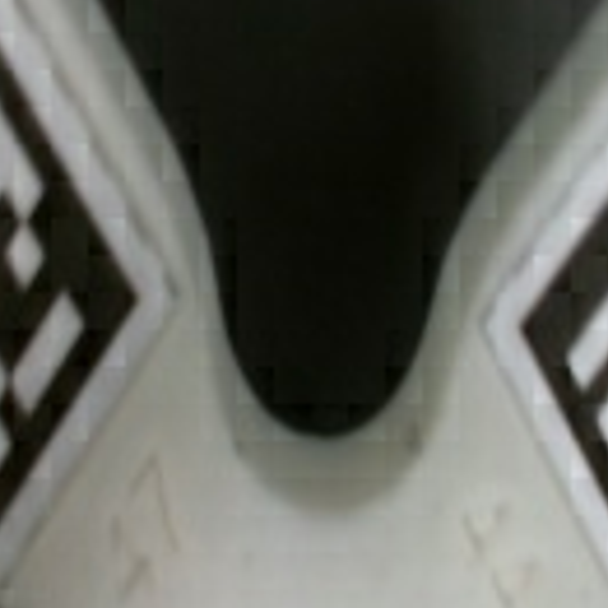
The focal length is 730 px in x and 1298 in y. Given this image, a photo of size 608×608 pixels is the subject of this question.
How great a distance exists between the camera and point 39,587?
65 mm

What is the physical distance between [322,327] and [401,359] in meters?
0.01

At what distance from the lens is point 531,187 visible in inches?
2.54

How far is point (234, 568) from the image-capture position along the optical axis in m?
0.07

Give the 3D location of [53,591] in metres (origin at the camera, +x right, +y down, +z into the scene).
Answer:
(-0.022, 0.014, 0.065)

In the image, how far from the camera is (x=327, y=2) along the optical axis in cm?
10.4

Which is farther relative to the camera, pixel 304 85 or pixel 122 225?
pixel 304 85

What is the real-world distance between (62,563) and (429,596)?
0.03 meters

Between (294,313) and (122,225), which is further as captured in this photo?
(294,313)

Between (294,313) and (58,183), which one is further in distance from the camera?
(294,313)

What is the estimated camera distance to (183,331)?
0.205 ft

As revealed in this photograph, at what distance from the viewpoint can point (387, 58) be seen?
0.10m

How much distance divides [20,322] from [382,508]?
32mm

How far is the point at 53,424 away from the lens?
63mm

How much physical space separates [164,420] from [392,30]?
5.5cm

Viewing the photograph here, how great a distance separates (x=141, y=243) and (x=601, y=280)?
0.04 meters

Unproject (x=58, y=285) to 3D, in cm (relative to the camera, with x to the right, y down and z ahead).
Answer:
(-2.0, -0.1, 6.1)

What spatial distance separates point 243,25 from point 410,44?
0.02 m

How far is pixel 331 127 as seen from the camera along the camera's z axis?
0.11 meters

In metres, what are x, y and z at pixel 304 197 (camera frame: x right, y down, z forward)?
(0.000, -0.009, 0.108)

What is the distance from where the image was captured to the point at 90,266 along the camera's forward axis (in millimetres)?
61
